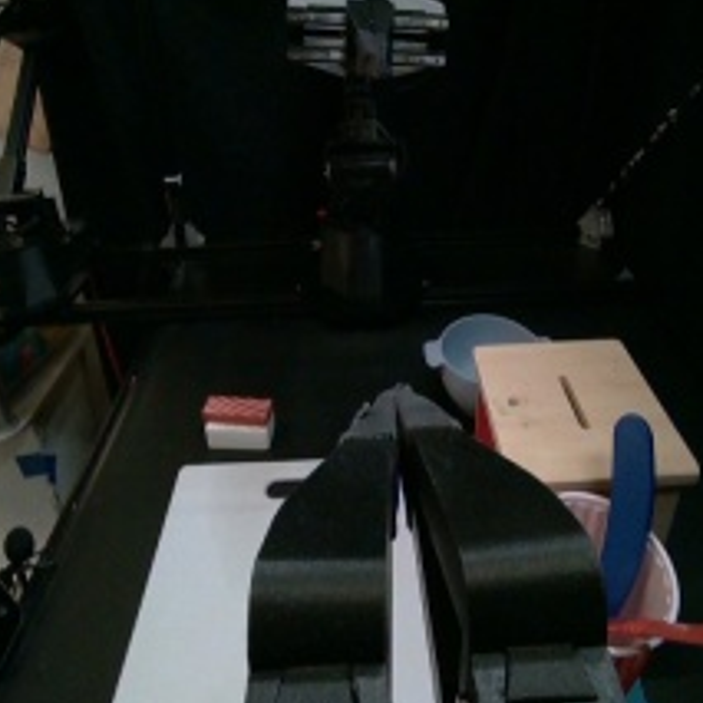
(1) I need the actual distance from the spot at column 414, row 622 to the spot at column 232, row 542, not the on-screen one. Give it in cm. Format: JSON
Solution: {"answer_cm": 18.3}
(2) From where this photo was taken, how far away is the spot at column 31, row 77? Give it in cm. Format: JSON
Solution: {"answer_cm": 72.9}
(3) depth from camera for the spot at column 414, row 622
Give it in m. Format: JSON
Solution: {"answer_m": 0.430}
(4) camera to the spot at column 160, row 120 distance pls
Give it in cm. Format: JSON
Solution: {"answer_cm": 84.8}
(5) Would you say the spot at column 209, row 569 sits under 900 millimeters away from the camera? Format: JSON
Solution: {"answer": true}
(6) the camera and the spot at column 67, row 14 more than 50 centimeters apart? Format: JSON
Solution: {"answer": true}
